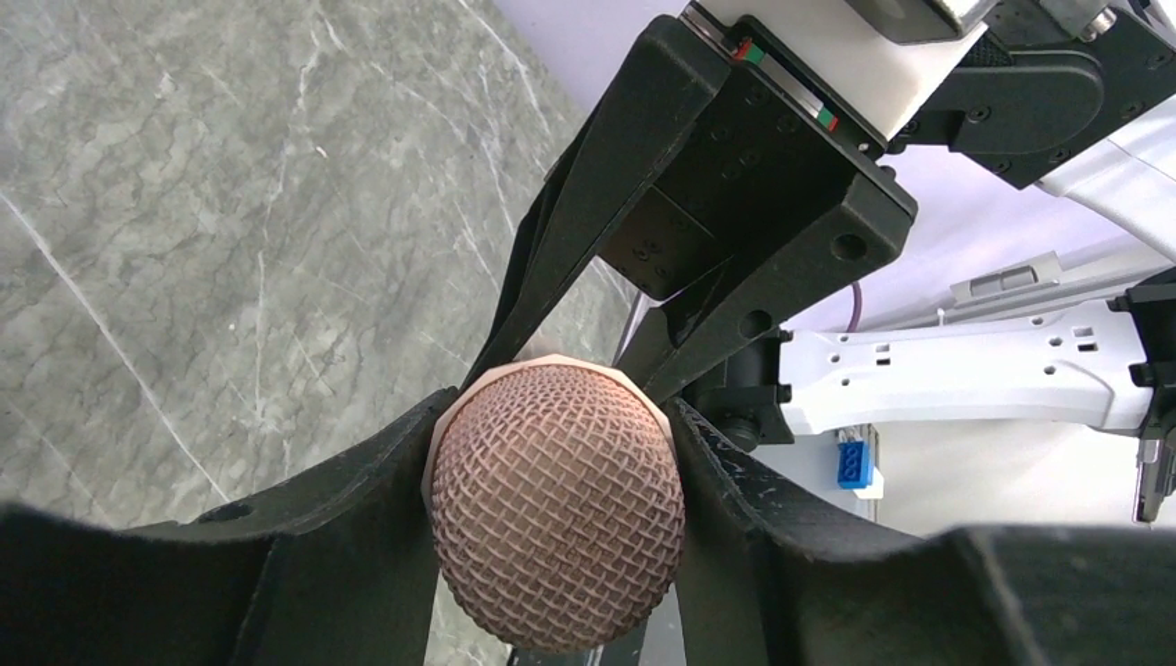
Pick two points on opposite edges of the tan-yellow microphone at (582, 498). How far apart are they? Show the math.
Real size ~ 4.5 cm
Endpoints: (434, 532), (678, 477)
Size in the image = sqrt((678 - 434)**2 + (532 - 477)**2) = 250 px
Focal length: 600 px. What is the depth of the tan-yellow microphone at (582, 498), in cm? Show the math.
Depth = focal length * real size / size in the image = 600 * 4.5 / 250 = 10.8 cm
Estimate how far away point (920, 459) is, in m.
1.149
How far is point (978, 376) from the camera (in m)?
0.358
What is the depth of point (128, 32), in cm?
31.2
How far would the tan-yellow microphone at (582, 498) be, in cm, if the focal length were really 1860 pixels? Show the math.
Depth = focal length * real size / size in the image = 1860 * 4.5 / 250 = 33.5 cm
